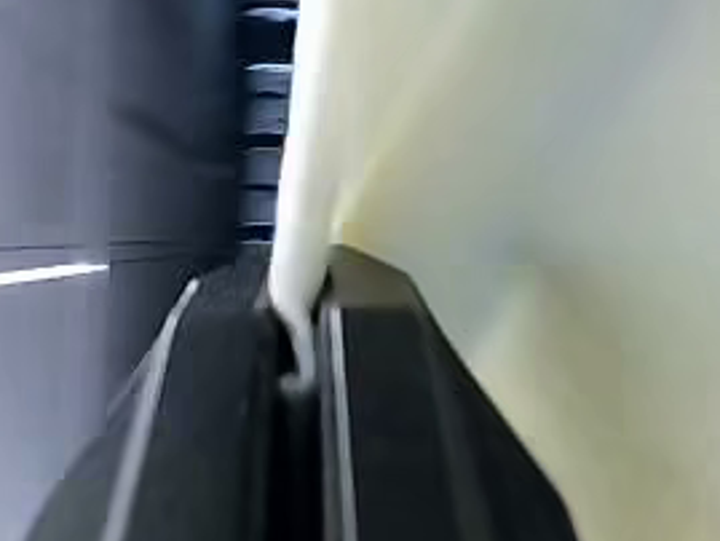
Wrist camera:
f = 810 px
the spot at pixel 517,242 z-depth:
0.101 meters.
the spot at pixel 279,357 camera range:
0.073 meters.
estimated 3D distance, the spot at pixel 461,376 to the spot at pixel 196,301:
0.025 meters.
